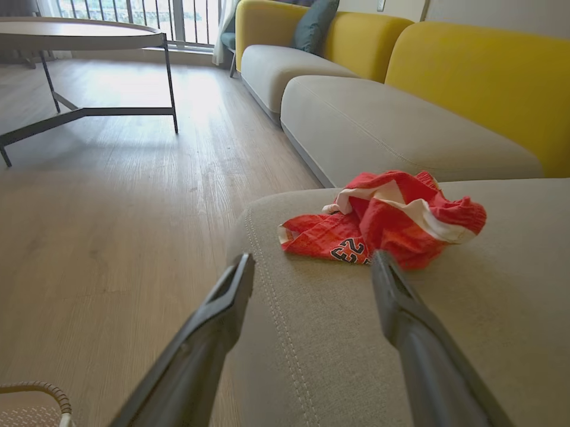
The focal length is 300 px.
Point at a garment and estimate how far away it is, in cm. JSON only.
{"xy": [390, 214], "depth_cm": 31.6}
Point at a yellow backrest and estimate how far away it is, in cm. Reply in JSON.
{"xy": [562, 93], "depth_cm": 89.7}
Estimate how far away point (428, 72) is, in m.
1.382
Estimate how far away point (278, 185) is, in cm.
121.1
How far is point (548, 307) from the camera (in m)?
0.317
